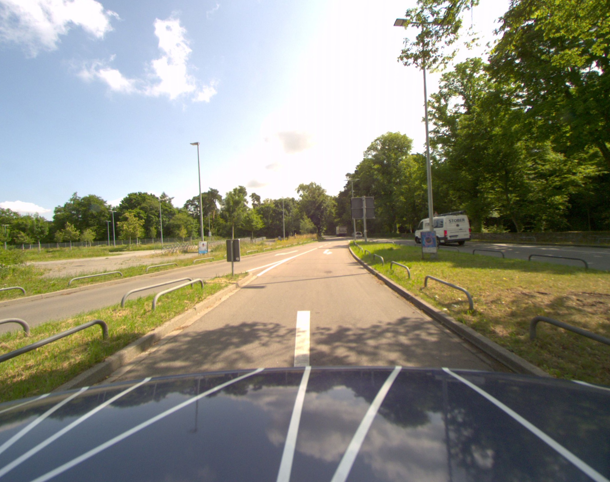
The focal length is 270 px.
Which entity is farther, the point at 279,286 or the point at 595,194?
the point at 595,194

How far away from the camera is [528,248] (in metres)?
16.3

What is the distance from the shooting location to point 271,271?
38.7 feet

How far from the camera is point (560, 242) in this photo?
1933 centimetres

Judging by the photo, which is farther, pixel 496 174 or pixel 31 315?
pixel 496 174

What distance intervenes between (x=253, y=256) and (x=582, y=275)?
17.4 metres

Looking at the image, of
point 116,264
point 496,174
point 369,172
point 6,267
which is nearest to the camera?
point 6,267

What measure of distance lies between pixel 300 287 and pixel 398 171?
57185mm

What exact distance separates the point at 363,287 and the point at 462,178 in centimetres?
2629

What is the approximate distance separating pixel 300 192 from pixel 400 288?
72499mm

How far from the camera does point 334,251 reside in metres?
22.3

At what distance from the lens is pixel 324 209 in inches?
2379

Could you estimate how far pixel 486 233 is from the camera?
27.0m

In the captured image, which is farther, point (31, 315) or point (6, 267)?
point (6, 267)

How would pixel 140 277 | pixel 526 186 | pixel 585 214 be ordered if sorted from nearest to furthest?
pixel 140 277 → pixel 526 186 → pixel 585 214

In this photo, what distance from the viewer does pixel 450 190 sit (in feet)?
108

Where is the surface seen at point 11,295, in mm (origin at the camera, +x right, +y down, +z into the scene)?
(-9165, 1680, 8553)

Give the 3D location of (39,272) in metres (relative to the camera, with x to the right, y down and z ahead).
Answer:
(-15.14, 1.77, 15.55)

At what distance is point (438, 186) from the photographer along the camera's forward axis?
33480mm

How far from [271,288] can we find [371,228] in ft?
227

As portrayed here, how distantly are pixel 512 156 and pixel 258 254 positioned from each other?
2303cm

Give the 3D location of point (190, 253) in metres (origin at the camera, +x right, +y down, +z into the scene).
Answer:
(-10.99, 1.17, 25.86)

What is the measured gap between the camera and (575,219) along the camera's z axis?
1304 inches
